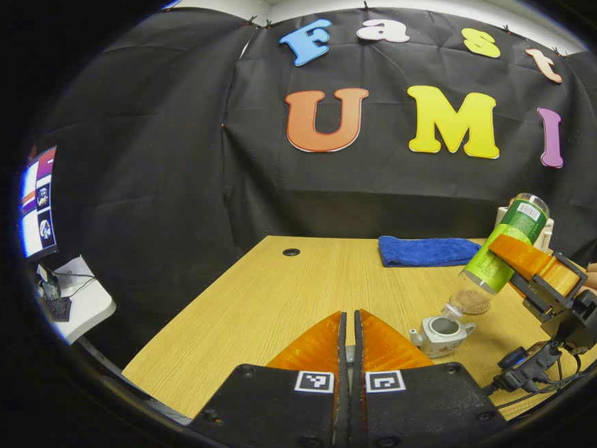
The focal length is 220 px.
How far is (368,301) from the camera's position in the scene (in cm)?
36.7

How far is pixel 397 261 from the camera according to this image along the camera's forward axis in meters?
0.490

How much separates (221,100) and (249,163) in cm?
35.2

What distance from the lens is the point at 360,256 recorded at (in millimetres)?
577

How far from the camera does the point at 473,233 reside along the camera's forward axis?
0.566 m

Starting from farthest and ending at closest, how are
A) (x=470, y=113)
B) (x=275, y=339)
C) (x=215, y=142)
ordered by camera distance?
(x=215, y=142) > (x=470, y=113) > (x=275, y=339)

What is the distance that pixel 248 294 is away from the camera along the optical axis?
0.415m

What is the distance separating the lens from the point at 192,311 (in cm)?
34.2

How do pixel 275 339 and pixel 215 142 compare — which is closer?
pixel 275 339

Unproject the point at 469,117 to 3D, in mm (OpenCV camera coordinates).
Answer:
(547, -424, 464)

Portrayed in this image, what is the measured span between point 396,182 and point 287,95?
22.44 inches

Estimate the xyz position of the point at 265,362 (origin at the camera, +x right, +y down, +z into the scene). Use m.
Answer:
(-0.058, 0.208, 0.233)

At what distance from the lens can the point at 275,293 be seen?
41.8cm

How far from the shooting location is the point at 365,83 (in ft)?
1.972

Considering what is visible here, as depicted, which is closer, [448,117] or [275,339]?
[275,339]

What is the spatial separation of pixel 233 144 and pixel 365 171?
1.724 feet

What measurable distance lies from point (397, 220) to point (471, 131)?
1.490ft

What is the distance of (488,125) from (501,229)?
0.626 metres

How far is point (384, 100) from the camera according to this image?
23.15 inches

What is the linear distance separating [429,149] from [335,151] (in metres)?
0.320

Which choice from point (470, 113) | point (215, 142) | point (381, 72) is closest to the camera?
point (470, 113)

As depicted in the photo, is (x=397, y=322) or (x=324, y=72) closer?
(x=397, y=322)

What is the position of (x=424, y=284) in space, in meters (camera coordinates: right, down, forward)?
(0.266, 0.154, 0.391)
